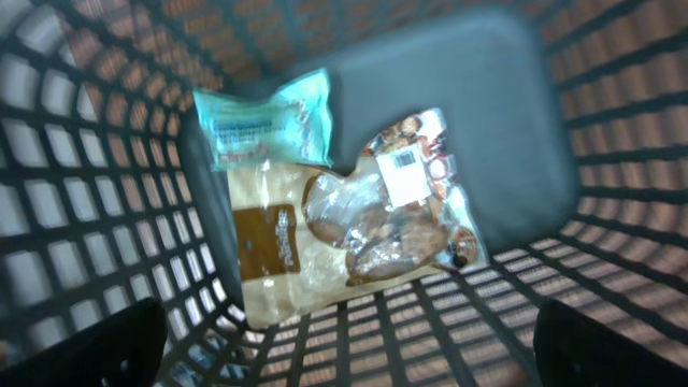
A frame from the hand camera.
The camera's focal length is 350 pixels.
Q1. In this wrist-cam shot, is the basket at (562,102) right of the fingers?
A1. Yep.

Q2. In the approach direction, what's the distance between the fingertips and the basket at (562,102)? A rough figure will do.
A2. 26cm.

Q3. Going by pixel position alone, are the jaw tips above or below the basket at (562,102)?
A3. Below.

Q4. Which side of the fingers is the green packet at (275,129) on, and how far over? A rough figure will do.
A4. Left 6cm.

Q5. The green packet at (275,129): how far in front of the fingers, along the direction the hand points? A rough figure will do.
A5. 24cm.

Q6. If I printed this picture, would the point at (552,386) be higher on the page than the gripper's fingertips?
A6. Nope.

